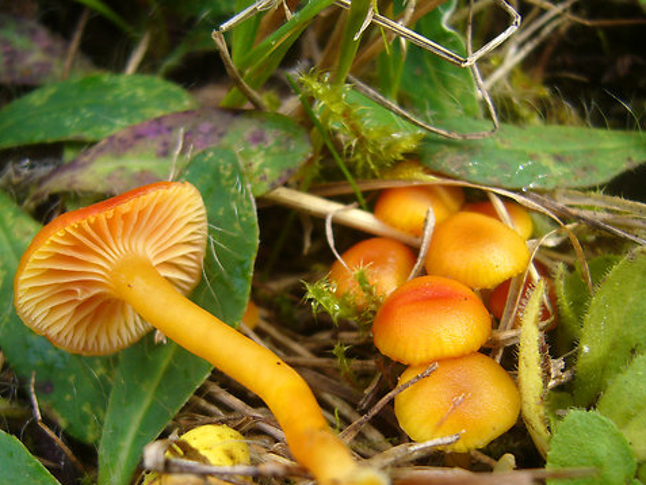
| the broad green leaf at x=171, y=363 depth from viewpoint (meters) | 0.095 |
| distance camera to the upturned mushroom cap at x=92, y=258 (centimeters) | 9.0 |
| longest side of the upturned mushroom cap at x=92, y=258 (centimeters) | 2.3 |
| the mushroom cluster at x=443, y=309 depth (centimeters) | 8.4 |
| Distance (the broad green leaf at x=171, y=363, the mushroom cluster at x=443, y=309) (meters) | 0.030 |
